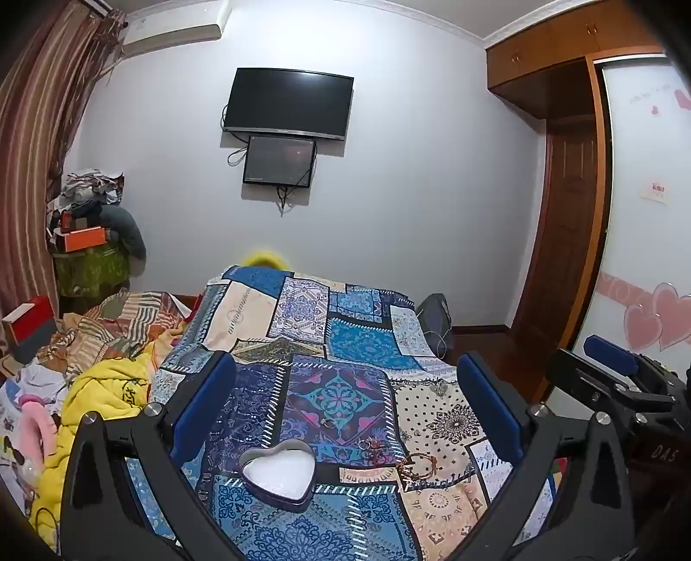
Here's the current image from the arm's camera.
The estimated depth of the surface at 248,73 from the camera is 115.3 cm.
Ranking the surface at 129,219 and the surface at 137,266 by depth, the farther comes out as the surface at 137,266.
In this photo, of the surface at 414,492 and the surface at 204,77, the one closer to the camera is the surface at 414,492.
